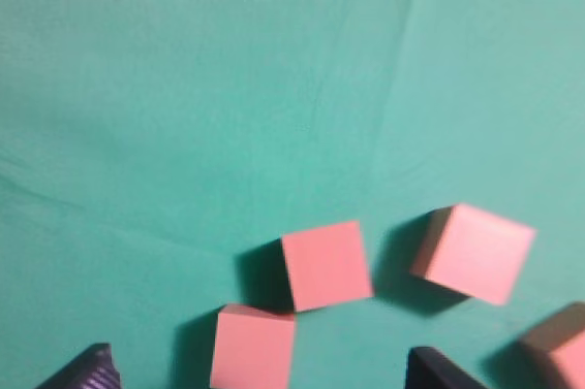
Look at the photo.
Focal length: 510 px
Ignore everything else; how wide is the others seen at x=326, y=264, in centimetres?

3 cm

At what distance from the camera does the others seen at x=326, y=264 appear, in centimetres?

20 cm

